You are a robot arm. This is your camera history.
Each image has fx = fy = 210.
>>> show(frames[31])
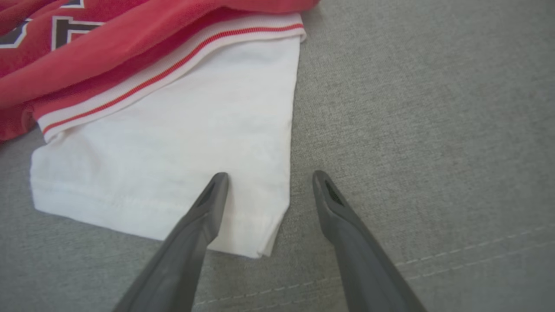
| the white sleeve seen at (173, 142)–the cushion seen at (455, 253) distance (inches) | 6 |
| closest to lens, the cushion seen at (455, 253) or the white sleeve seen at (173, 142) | cushion |
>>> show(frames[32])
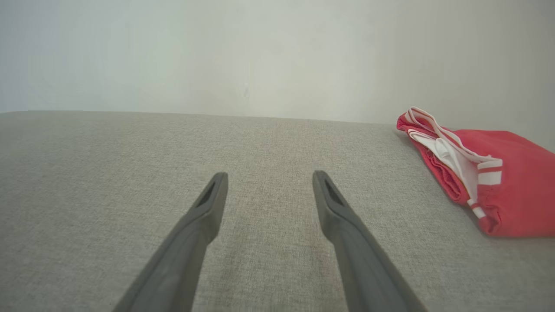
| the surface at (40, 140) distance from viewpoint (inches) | 10 |
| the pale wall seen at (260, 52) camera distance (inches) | 18 |
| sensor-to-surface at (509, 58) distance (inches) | 15 |
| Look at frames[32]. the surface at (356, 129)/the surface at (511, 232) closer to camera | surface at (511, 232) |
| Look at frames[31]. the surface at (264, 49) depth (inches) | 5 |
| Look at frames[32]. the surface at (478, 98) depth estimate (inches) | 17 |
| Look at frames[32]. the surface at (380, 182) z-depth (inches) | 8 |
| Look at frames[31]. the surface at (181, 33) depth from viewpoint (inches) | 5 |
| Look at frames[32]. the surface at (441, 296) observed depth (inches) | 5 |
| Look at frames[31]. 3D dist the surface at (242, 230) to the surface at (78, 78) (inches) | 5 |
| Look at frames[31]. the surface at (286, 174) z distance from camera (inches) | 4 |
